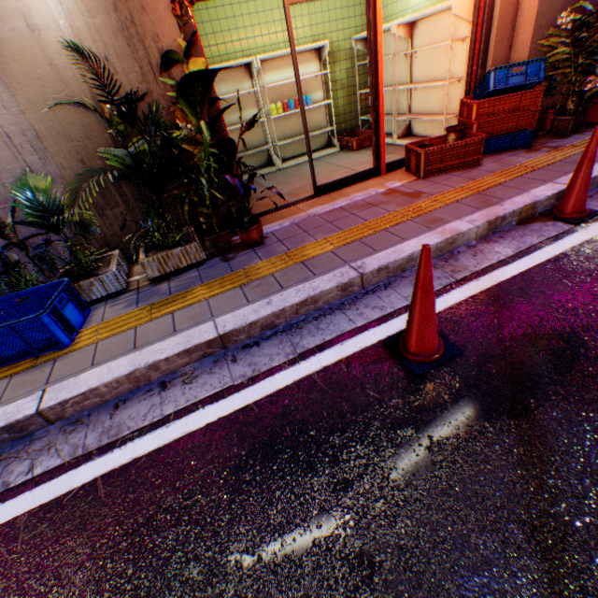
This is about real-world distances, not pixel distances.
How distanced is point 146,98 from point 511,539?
4555 mm

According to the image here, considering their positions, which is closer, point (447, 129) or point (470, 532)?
point (470, 532)

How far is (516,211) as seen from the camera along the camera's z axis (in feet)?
10.5

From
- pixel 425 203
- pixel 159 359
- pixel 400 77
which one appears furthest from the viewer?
pixel 400 77

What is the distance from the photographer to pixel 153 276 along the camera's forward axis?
11.2ft

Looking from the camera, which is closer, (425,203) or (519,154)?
(425,203)

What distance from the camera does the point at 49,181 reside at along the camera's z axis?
294cm

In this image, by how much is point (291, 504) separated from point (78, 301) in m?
2.86

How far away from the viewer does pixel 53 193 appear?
2.94 m

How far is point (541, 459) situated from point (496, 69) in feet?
15.4

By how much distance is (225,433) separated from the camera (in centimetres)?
198

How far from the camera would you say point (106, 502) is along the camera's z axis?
177cm

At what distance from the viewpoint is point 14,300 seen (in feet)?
9.82

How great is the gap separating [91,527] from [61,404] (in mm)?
955

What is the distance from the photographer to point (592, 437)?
1546mm

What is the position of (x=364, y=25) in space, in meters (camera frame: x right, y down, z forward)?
(1.41, -5.86, 6.41)

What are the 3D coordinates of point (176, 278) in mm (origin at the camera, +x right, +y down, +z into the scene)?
(-1407, -230, 3424)

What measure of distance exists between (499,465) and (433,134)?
6286 mm

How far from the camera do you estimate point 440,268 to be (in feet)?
9.61

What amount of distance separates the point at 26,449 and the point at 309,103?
7007 mm

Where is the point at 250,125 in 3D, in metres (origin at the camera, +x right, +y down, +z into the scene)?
(-0.59, -2.13, 3.67)

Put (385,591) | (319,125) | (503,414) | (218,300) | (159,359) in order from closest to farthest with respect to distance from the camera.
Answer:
(385,591) < (503,414) < (159,359) < (218,300) < (319,125)
